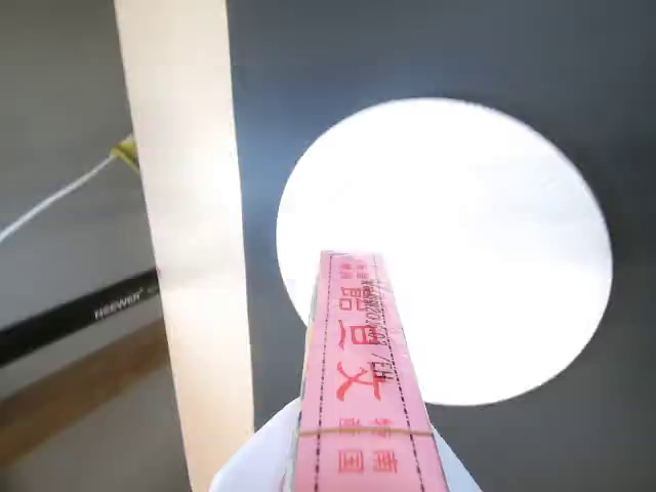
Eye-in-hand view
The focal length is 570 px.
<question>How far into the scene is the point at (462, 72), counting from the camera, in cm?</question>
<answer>around 23.3 cm</answer>
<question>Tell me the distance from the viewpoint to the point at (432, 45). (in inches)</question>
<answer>around 9.3 in</answer>
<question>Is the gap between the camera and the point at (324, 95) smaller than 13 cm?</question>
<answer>no</answer>
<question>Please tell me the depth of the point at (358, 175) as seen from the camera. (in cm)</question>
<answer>around 26.9 cm</answer>
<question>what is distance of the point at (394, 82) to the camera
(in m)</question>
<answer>around 0.249 m</answer>
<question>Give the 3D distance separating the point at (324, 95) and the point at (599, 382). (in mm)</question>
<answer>around 198 mm</answer>
